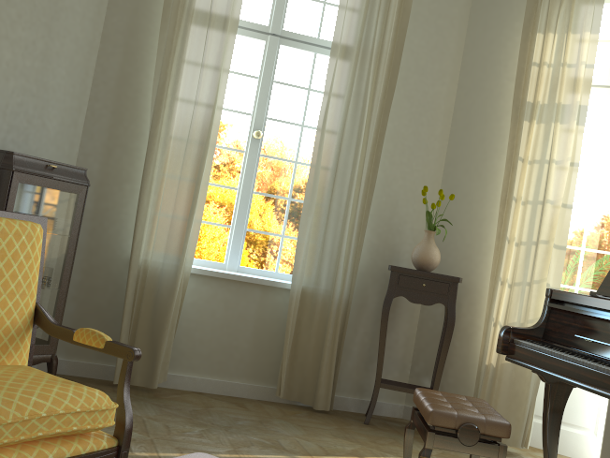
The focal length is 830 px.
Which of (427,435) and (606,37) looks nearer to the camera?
(427,435)

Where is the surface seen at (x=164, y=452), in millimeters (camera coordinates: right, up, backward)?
(-712, -1128, -4265)

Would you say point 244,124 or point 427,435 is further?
point 244,124

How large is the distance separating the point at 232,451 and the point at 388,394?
2065 mm

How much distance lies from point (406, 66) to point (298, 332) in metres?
2.16

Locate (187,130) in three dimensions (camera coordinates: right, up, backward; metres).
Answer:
(-0.81, 0.68, -5.73)

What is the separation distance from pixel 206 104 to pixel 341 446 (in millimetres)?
2430

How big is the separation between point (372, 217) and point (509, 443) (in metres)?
1.86

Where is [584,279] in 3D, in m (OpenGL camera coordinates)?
(2.04, -0.37, -6.07)

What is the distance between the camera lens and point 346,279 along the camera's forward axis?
19.7ft

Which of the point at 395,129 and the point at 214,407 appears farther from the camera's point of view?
the point at 395,129

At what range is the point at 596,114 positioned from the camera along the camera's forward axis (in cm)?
615

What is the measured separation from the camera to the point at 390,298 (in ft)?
19.3

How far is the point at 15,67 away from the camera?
5.17 m

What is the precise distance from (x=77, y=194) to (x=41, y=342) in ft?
2.96

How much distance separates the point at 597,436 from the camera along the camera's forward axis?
591 centimetres

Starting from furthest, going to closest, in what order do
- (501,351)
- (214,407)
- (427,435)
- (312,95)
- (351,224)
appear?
(312,95), (351,224), (214,407), (501,351), (427,435)

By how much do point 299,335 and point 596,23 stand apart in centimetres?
304

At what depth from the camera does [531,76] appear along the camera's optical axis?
19.4 feet

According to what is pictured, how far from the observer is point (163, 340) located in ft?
18.4

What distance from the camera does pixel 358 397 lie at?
625cm

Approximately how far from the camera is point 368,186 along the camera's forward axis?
610cm

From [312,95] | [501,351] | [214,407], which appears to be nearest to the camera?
[501,351]
